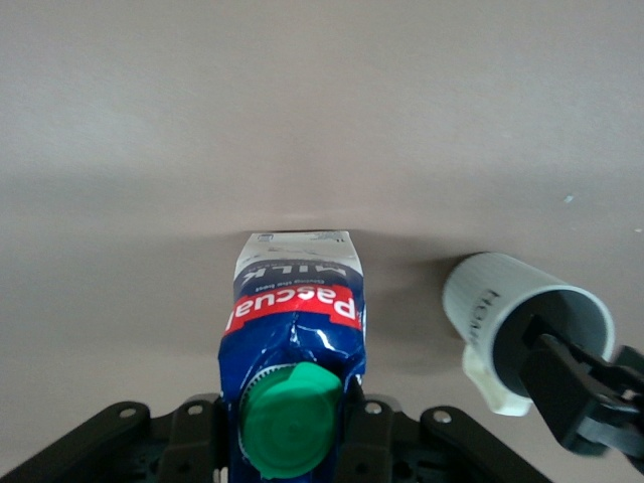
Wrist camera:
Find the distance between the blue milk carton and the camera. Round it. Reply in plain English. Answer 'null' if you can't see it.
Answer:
As far as I can tell, the blue milk carton is 5 inches from the camera.
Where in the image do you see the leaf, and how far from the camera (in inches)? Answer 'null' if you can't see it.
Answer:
null
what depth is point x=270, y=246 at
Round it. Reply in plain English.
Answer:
The picture puts point x=270, y=246 at a depth of 9 inches.
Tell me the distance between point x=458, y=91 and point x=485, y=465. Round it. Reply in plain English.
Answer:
The distance separating point x=458, y=91 and point x=485, y=465 is roughly 11 inches.
